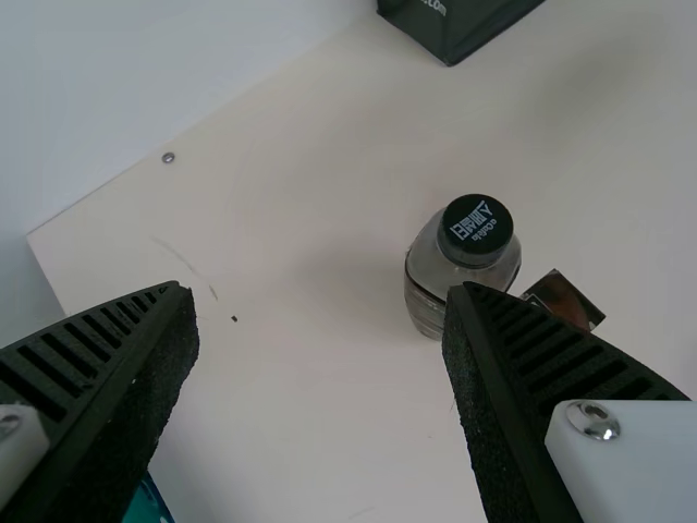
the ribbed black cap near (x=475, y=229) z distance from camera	9.0 inches
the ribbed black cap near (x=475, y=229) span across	1.5 inches
